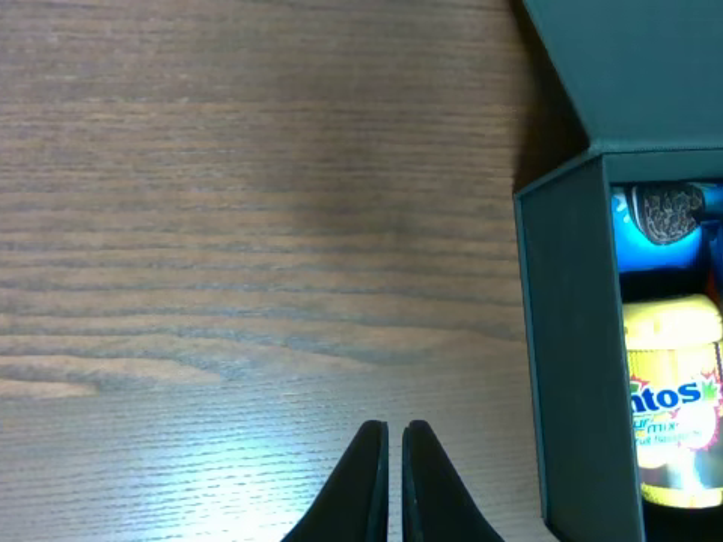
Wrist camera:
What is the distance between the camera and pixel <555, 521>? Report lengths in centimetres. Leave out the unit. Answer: 25
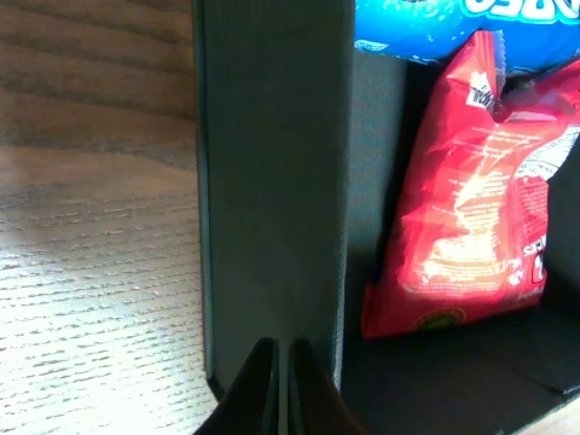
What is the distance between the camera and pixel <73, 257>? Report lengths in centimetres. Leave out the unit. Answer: 13
